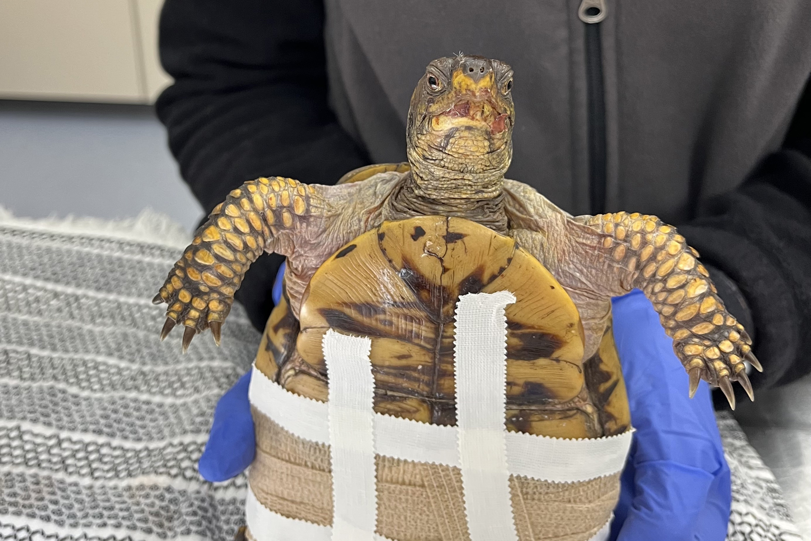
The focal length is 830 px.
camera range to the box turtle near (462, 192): 9.0 inches
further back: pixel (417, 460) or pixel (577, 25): Pixel (577, 25)
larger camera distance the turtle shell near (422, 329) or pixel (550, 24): Pixel (550, 24)
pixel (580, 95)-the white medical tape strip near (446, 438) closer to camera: The white medical tape strip near (446, 438)
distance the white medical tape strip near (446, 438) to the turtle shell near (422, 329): 1.3 inches
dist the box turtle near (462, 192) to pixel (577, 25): 3.9 inches
